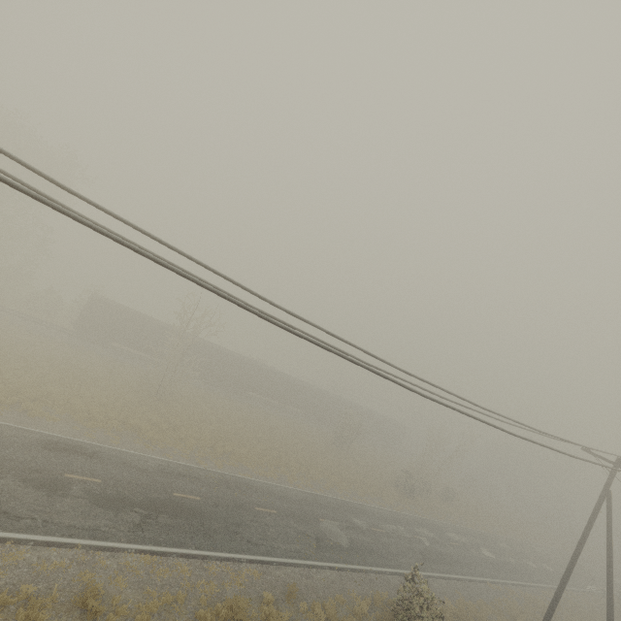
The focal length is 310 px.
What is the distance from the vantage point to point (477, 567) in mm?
25922

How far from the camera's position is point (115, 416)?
21781 millimetres

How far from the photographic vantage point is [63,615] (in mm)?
9281

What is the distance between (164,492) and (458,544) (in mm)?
27229

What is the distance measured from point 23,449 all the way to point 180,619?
1059 centimetres

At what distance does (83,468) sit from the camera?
50.0 feet

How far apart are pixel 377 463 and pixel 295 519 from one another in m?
28.0

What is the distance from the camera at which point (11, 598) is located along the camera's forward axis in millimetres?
9086

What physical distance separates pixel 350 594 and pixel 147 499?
11387mm

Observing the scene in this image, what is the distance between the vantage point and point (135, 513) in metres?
14.0

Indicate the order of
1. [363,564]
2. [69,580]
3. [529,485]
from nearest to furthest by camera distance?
[69,580]
[363,564]
[529,485]

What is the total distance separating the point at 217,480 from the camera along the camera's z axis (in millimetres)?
19906

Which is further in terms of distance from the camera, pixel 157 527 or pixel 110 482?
pixel 110 482

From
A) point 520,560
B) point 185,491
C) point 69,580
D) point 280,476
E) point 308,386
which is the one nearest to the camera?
point 69,580

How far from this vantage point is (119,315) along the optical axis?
3431 centimetres

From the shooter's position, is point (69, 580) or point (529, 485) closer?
point (69, 580)

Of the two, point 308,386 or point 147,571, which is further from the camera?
point 308,386

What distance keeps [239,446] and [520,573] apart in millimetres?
28826

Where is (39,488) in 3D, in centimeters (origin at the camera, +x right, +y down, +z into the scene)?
(-1125, 738, 1288)
